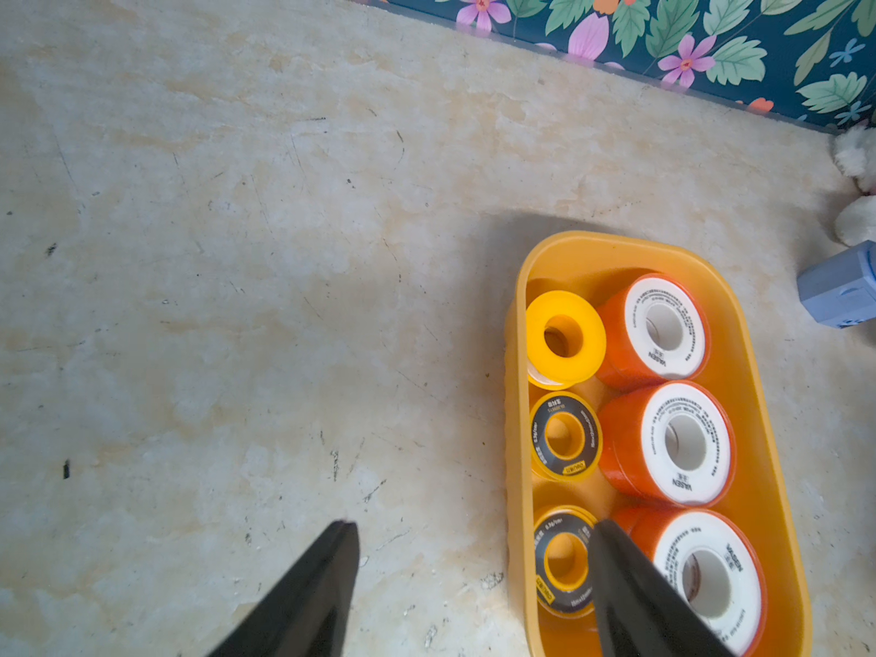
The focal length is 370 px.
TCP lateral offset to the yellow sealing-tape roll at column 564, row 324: right: 6 cm
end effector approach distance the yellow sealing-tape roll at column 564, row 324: 16 cm
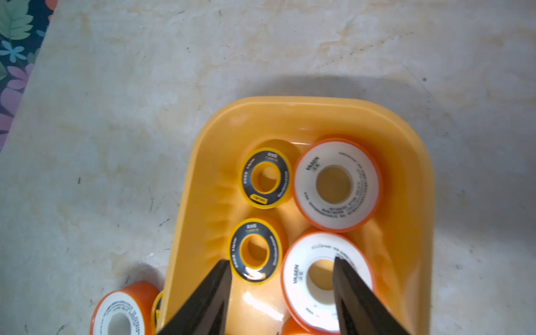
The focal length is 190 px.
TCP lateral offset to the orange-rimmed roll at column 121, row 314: left: 16 cm
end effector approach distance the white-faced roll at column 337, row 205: 6 cm
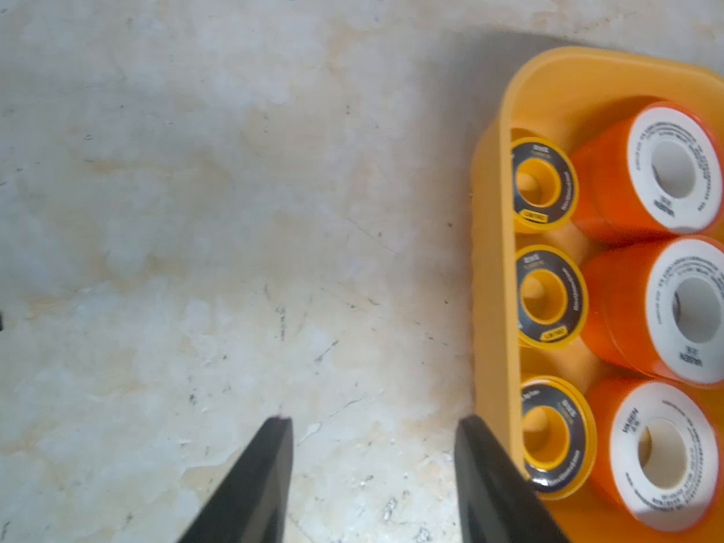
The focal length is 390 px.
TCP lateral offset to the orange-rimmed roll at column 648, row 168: right: 15 cm
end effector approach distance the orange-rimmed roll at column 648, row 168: 14 cm
